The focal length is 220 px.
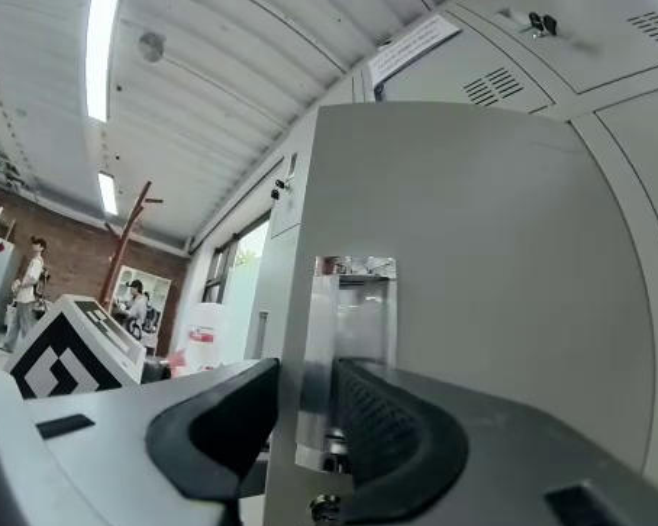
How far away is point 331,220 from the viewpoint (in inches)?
5.01

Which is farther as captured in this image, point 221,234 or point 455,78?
point 221,234

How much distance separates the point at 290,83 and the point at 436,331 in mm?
1917

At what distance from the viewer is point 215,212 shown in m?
3.060

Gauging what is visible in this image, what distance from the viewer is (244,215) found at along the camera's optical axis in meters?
2.700

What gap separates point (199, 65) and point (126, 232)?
146.2 centimetres

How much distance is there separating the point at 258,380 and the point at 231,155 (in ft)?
8.323

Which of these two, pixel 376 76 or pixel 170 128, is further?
pixel 170 128

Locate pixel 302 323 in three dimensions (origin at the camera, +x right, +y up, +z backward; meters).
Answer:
(-0.014, -0.033, -0.116)

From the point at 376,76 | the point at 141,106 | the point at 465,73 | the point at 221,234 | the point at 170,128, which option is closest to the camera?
the point at 465,73

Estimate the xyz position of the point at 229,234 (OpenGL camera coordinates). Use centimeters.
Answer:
(-158.1, 45.8, -324.0)

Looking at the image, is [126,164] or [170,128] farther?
[126,164]

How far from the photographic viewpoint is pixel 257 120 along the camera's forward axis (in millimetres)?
1671

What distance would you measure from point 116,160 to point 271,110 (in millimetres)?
2280

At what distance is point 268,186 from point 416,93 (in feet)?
6.685

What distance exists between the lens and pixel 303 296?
0.392 ft

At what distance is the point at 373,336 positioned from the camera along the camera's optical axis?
11.4cm

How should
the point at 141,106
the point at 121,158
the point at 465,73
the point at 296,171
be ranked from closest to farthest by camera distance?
the point at 465,73 → the point at 296,171 → the point at 141,106 → the point at 121,158

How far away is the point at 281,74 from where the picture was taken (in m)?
1.284

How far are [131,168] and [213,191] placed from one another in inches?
48.09

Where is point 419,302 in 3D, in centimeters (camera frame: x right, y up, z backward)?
(5.1, -2.2, -11.9)

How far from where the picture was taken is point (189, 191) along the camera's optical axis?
8.628 feet

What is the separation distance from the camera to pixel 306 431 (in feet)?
0.338
